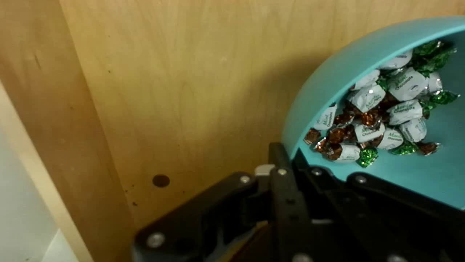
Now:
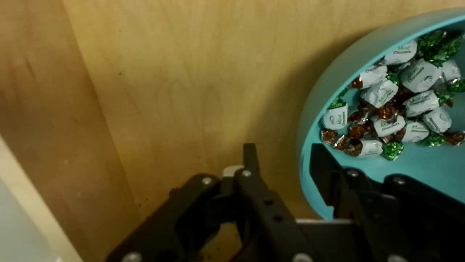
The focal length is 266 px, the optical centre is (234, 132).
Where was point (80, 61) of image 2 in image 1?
[76, 60]
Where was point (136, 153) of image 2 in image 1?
[122, 142]
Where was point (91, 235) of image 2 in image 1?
[82, 206]
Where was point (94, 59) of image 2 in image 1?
[87, 59]
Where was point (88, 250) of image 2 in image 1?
[80, 217]
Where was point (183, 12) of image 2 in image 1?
[160, 21]
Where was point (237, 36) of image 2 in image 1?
[205, 40]
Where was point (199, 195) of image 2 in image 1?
on the gripper
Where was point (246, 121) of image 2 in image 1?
[217, 112]
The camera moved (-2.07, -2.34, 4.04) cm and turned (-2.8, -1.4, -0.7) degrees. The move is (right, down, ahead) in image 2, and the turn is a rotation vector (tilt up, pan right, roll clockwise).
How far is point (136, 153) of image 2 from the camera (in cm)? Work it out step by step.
Same point in image 1: (122, 142)
Lens distortion: small
Corrected for the turn = (122, 142) rotated by (2.8, 1.4, 0.7) degrees = (130, 128)
Shift in y = 128 − 153 = -25 px
Pixels from centre = 128 − 132 = -4 px
Depth = (focal length × move down − pixels from centre × move ahead) ÷ shift = (266 × (-2.34) − (-4) × 4.04) ÷ (-25) = (-622.44 − (-16.16)) ÷ (-25) = -606.28 ÷ (-25) = 24.3 cm
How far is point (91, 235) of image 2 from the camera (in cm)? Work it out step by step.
Same point in image 1: (82, 206)
Lens distortion: small
Corrected for the turn = (82, 206) rotated by (2.8, 1.4, 0.7) degrees = (91, 190)
Shift in y = 190 − 235 = -45 px
Pixels from centre = 190 − 132 = 58 px
Depth = (focal length × move down − pixels from centre × move ahead) ÷ shift = (266 × (-2.34) − 58 × 4.04) ÷ (-45) = (-622.44 − 234.32) ÷ (-45) = -856.76 ÷ (-45) = 19.0 cm
